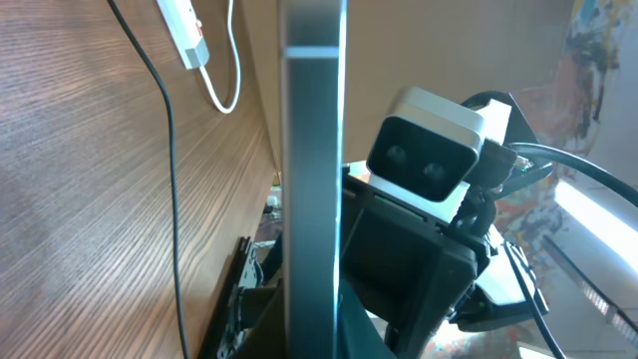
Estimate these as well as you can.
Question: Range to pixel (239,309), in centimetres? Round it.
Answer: About 50 centimetres.

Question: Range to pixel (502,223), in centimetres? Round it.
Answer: About 292 centimetres.

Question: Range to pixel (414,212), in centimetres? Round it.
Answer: About 18 centimetres.

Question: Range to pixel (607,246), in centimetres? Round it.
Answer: About 285 centimetres.

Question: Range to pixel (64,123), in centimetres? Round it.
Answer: About 26 centimetres.

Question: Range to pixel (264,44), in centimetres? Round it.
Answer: About 83 centimetres.

